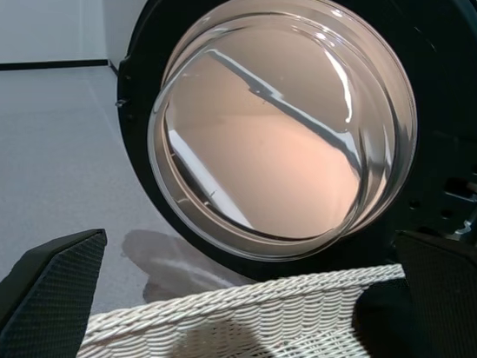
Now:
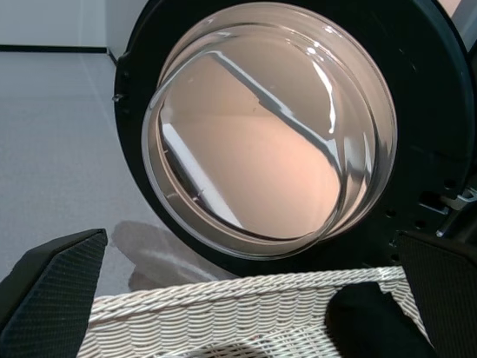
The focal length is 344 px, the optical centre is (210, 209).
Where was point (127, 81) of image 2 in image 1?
[129, 85]
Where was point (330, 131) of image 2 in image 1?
[347, 121]
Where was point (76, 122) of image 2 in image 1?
[81, 135]
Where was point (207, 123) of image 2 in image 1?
[214, 123]
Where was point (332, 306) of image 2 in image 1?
[359, 307]
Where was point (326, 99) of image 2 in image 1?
[339, 88]
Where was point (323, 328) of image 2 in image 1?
[351, 330]
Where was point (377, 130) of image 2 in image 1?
[396, 115]
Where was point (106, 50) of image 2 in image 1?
[107, 62]
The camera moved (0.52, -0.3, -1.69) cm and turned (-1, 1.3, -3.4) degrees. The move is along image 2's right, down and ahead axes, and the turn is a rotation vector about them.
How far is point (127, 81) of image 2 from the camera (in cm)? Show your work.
Match in image 1: (129, 85)
Lens distortion: small
Without the rotation = (129, 85) rotated by (1, -1.3, 3.4) degrees = (128, 73)
Disparity in y = 73 - 81 = -8 px, too small to triangulate
Depth by eye ≈ 42.3 cm
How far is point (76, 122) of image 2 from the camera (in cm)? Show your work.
Match in image 1: (81, 135)
Lens distortion: small
Without the rotation = (81, 135) rotated by (1, -1.3, 3.4) degrees = (76, 120)
Disparity in y = 120 - 122 = -2 px, too small to triangulate
Depth by eye ≈ 109.1 cm
